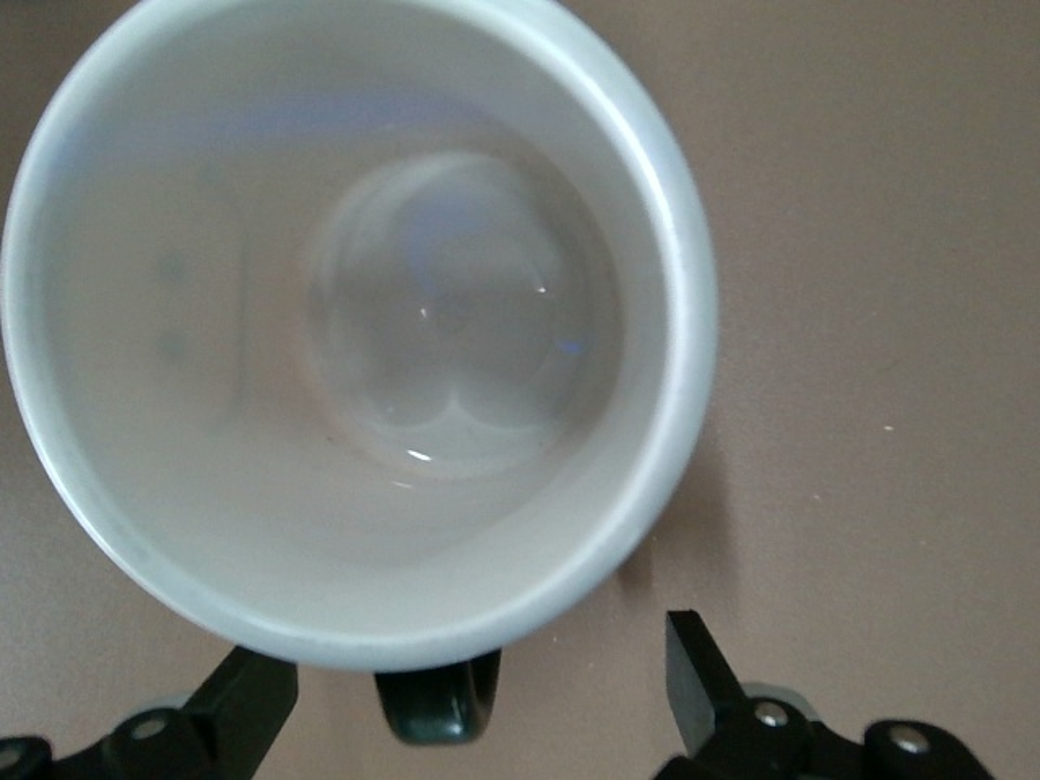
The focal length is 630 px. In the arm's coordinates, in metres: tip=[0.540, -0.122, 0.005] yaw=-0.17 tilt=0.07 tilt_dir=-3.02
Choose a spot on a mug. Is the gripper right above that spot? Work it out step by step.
Mug: at (350, 325)
Going straight down, the gripper lands at: (482, 621)
Gap right in the image ≈ -0.037 m
Gap up in the image ≈ 0.077 m
Image right, in the arm's axes = (cos(yaw), sin(yaw)) = (cos(-0.17), sin(-0.17)) = (0.986, -0.169)
Image up, in the arm's axes = (-sin(yaw), cos(yaw)) = (0.169, 0.986)
Move = gap right × image right + gap up × image up = -0.037 × (0.986, -0.169) + 0.077 × (0.169, 0.986) = (-0.023, 0.082) m
New position = tip + move = (0.540, -0.122) + (-0.023, 0.082) = (0.517, -0.040) m
Distance to move = √((-0.023)² + 0.082²) = 0.085 m
Lined up (within 0.02 m)? 0.085 ≥ 0.02, so no
